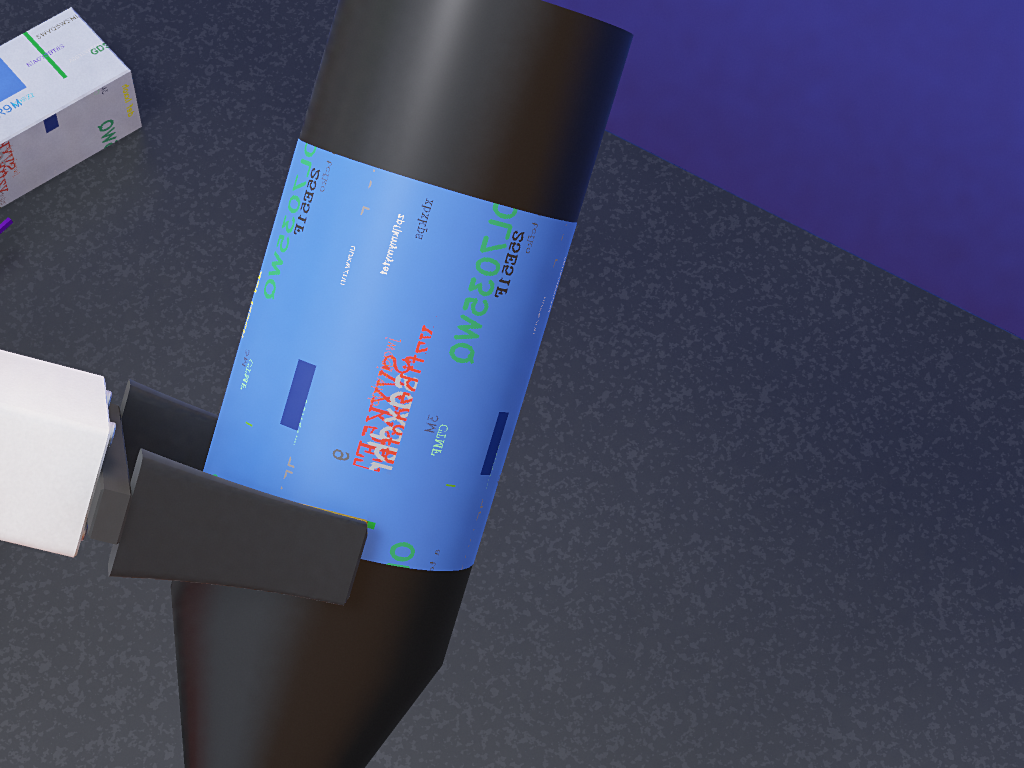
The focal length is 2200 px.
**How far away from the viewer does the spot at pixel (553, 484) sit? Reply in plain English.**
It's roughly 32.6 inches from the lens.

**How far away from the viewer does the spot at pixel (219, 387) sit? Reply in plain English.**
It's roughly 33.4 inches from the lens.

**How far away from the viewer does the spot at pixel (574, 3) sit? Reply in plain English.**
It's roughly 42.7 inches from the lens.

**How far away from the viewer does the spot at pixel (378, 103) sit? Reply in plain English.**
It's roughly 16.9 inches from the lens.

**How far away from the viewer does the spot at pixel (396, 403) sit? Reply in plain English.**
It's roughly 17.0 inches from the lens.

**How far away from the viewer does the spot at pixel (90, 354) sit? Reply in plain English.**
It's roughly 33.7 inches from the lens.

**In this picture, how far from the camera is the spot at pixel (294, 251)? Reply in plain English.**
Its depth is about 17.3 inches.

